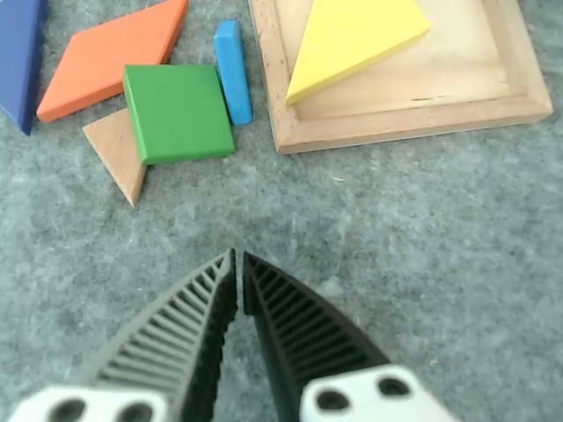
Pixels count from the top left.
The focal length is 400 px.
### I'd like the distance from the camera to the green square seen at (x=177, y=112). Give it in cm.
15.2 cm or so.

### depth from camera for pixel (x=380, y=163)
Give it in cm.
Its depth is about 16.6 cm.

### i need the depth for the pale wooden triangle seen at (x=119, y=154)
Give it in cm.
15.3 cm or so.

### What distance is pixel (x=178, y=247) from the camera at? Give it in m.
The depth is 0.154 m.

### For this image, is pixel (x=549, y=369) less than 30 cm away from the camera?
Yes

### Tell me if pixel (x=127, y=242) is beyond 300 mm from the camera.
No

